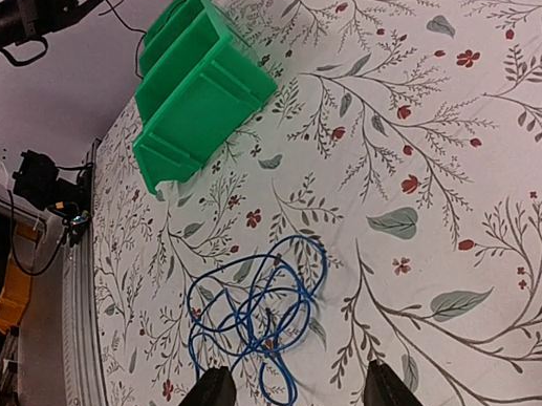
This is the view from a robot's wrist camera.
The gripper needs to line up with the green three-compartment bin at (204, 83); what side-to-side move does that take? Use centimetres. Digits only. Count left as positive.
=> 7.7
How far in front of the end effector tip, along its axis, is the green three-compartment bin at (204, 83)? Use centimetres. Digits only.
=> 25.3
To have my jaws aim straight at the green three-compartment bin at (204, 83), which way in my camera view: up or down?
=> up
